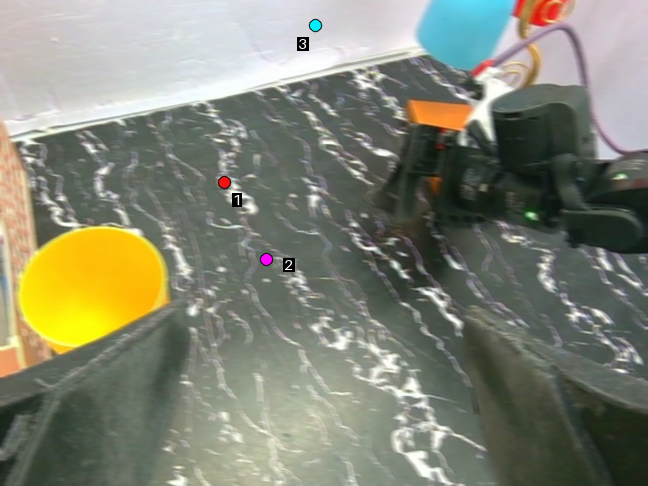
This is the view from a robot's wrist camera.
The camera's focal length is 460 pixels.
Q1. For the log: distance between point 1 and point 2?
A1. The distance of point 1 from point 2 is about 11.9 centimetres.

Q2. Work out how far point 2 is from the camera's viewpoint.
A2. The depth at point 2 is 50.7 centimetres.

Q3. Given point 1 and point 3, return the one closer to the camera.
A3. Of the two, point 1 and point 3, the one nearest the camera is point 1.

